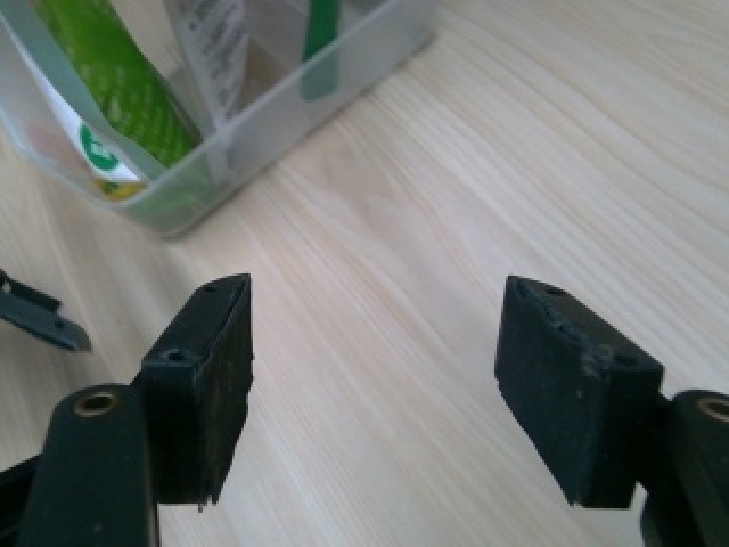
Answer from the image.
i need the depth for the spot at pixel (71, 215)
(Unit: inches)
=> 12.0
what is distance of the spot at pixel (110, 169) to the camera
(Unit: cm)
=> 23.1
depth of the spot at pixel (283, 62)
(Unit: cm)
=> 32.3
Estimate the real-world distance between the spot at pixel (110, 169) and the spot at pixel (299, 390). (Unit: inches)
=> 5.5
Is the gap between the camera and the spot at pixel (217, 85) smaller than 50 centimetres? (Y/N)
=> Y.
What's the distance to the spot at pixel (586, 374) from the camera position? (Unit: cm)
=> 7.6
